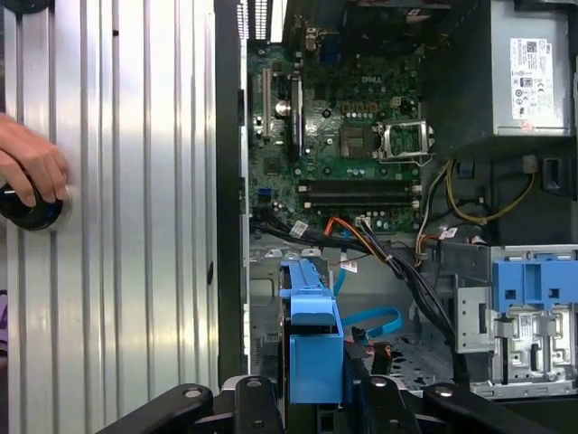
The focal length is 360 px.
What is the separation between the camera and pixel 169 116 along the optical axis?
0.471 m

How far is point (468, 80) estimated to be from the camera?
0.375 metres

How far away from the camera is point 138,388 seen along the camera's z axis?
46.4 cm

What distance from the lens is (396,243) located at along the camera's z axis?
0.478 meters

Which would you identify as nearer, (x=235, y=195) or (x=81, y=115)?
(x=235, y=195)

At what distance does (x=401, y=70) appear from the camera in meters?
0.474

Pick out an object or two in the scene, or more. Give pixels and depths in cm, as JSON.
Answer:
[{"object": "black knob", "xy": [28, 210], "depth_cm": 40.7}]

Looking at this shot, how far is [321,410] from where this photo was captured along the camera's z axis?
141 millimetres

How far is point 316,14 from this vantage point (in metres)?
0.391

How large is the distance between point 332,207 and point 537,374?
0.272 meters

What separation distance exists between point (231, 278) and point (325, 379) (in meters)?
0.174

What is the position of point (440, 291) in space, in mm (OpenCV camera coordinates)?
(204, 94, 475)

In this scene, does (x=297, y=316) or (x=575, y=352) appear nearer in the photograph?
(x=297, y=316)

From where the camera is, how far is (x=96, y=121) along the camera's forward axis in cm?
46.5

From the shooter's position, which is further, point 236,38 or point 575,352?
point 575,352

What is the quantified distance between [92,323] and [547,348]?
51.4 centimetres

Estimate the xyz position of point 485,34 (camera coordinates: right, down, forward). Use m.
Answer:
(0.194, -0.182, 0.345)

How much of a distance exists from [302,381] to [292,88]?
331 millimetres
